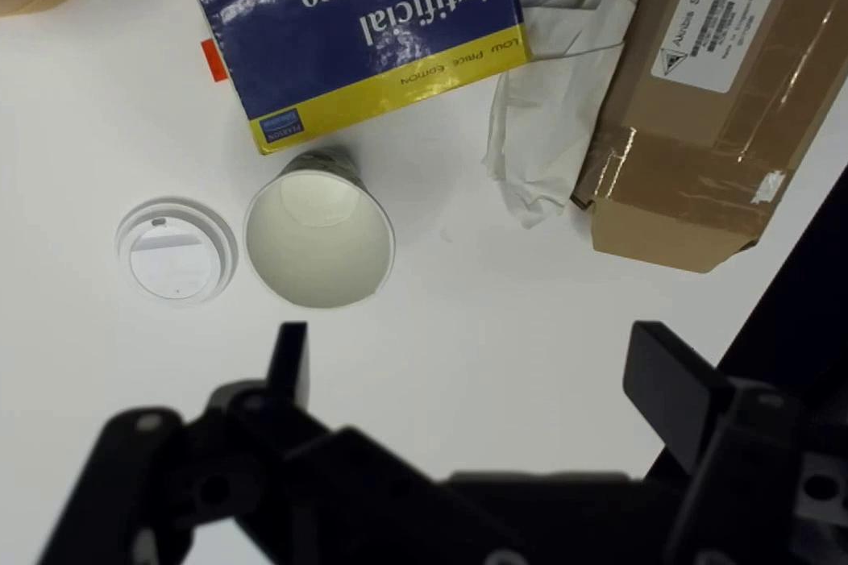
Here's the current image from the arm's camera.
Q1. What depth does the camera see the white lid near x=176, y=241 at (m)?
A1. 0.45 metres

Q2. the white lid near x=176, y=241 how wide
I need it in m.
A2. 0.09 metres

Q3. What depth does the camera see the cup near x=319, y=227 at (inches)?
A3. 18 inches

